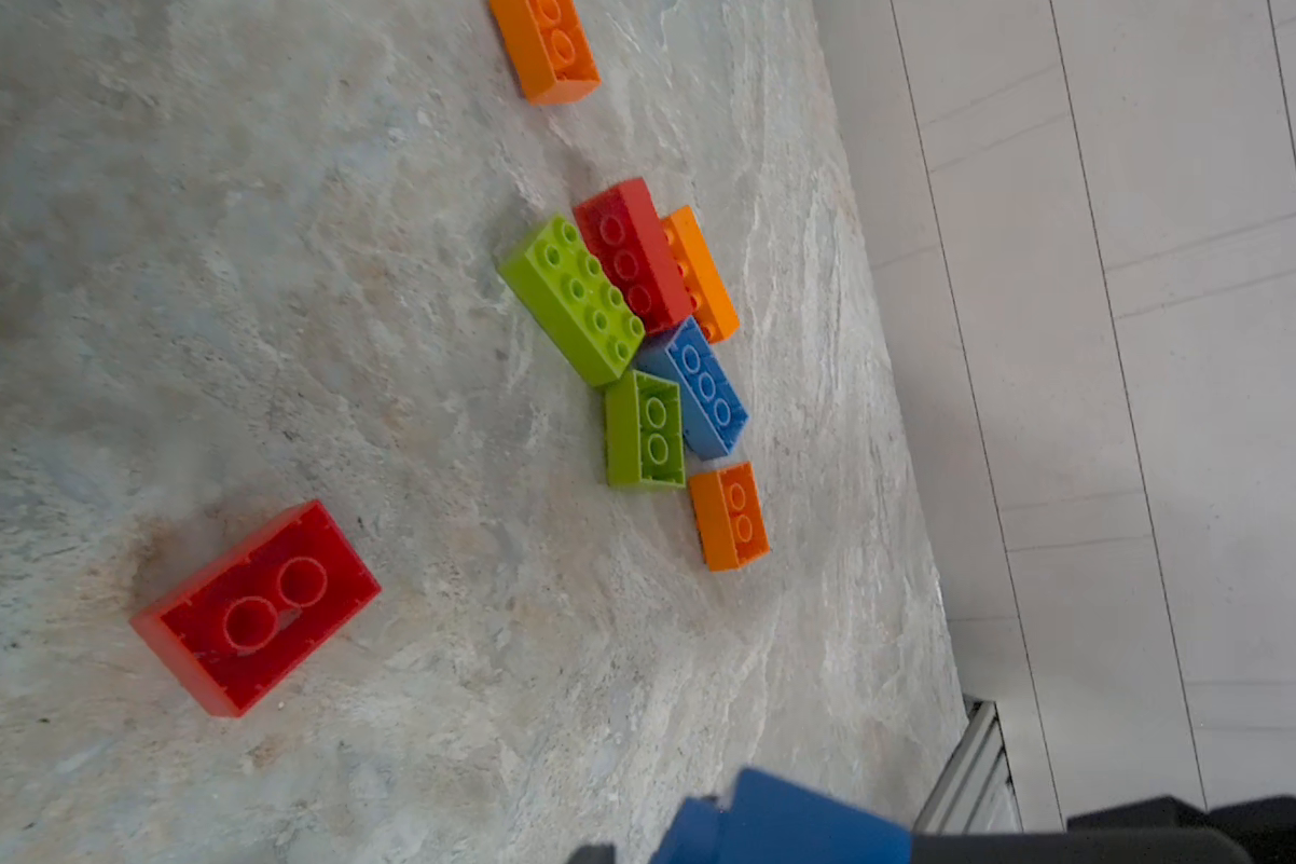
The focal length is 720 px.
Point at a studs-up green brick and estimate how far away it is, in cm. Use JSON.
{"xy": [551, 270], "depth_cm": 29.2}
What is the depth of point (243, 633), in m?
0.189
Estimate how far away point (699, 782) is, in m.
0.340
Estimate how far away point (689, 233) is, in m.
0.360
